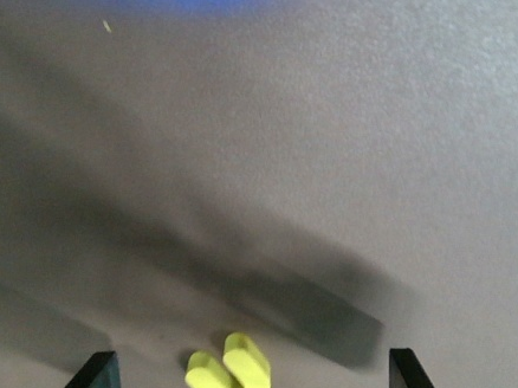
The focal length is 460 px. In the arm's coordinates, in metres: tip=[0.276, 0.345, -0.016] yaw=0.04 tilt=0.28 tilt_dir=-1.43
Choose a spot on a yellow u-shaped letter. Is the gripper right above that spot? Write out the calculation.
Yellow u-shaped letter: pixel (230, 373)
Spot straight below the gripper: (255, 355)
Error right in the image ≈ -0.008 m
Error up in the image ≈ 0.001 m
Image right, in the arm's axes = (cos(yaw), sin(yaw)) = (cos(0.04), sin(0.04)) = (0.999, 0.040)
Image up, in the arm's axes = (-sin(yaw), cos(yaw)) = (-0.040, 0.999)
Move = error right * image right + error up * image up = -0.008 * (0.999, 0.040) + 0.001 * (-0.040, 0.999) = (-0.008, 0.001) m
Goal = tip + move = (0.276, 0.345) + (-0.008, 0.001) = (0.268, 0.346) m
Length of the move = sqrt((-0.008)^2 + 0.001^2) = 0.008 m
Lined up (within 0.02 m)? 0.008 < 0.02, so yes
